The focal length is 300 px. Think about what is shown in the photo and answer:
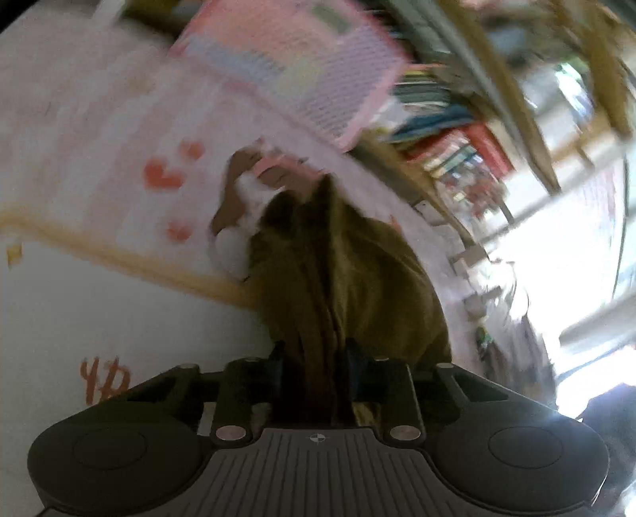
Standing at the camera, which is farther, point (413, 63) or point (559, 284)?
point (559, 284)

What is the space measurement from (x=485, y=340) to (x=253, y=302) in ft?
1.60

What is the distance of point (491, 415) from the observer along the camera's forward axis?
6.0cm

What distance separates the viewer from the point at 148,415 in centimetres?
6.0

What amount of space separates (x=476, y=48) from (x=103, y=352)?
62.8 cm

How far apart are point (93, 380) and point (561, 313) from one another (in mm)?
2601

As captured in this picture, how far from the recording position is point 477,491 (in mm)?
38

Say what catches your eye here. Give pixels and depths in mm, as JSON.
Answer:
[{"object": "pink keyboard-style toy board", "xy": [302, 67], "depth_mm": 343}]

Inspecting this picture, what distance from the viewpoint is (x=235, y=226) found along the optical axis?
0.721 ft

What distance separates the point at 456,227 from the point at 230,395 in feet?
2.33

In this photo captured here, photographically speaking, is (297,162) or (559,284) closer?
(297,162)

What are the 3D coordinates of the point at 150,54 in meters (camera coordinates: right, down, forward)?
(-0.201, -0.263, 0.238)

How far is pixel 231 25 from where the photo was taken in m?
0.27

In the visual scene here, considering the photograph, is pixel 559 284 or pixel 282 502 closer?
pixel 282 502

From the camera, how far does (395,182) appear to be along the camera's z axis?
2.022 ft

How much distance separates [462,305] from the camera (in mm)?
520

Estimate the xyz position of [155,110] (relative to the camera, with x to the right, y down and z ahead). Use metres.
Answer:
(-0.149, -0.150, 0.212)

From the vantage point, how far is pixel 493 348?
1.599 feet
